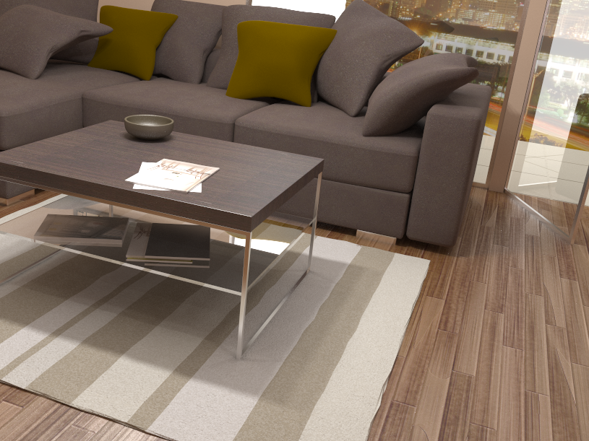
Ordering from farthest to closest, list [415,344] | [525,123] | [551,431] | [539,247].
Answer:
[525,123], [539,247], [415,344], [551,431]

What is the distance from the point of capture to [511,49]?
4350 millimetres

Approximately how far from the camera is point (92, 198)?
2.28 metres

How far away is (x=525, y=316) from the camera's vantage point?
9.37 feet

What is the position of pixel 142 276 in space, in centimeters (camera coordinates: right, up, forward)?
(-68, -25, 283)

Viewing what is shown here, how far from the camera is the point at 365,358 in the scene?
2385 mm

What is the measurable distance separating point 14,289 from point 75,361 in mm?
615

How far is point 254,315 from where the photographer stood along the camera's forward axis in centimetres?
260

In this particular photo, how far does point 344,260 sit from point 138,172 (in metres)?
1.22

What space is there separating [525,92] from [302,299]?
2518 mm

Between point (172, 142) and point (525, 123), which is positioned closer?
point (172, 142)

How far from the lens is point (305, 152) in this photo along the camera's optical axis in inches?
135

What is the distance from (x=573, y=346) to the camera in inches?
104

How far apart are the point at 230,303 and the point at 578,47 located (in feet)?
8.61

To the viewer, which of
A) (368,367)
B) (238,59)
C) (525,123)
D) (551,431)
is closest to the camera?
(551,431)

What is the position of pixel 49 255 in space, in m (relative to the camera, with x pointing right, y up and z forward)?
(-1.12, -0.16, 2.90)

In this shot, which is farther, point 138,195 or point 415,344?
point 415,344

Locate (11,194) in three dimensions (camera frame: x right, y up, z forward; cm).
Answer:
(-152, 14, 341)

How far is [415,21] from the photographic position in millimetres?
4487

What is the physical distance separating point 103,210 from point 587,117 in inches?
106

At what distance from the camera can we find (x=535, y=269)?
3365 mm

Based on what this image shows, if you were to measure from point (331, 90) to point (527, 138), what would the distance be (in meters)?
1.43

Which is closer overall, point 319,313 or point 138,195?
point 138,195
